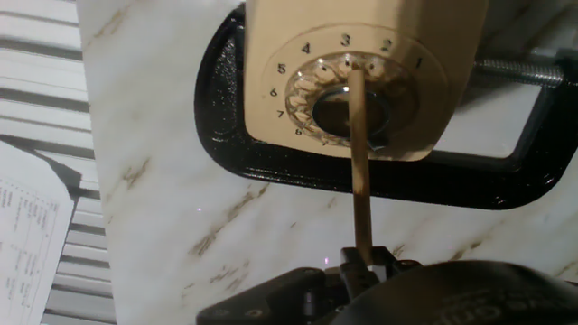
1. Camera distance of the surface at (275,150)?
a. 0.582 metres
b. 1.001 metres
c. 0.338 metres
c. 0.338 metres
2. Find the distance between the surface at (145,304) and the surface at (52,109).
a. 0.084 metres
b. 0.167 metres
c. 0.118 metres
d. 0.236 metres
d. 0.236 metres
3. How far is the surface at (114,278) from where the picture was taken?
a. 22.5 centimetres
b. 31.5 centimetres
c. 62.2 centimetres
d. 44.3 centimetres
d. 44.3 centimetres
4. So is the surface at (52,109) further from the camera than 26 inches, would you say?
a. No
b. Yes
a. No
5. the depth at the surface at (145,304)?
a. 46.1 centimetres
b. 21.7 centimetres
a. 46.1 centimetres
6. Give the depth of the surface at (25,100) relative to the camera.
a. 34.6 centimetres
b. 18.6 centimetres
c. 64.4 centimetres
a. 34.6 centimetres
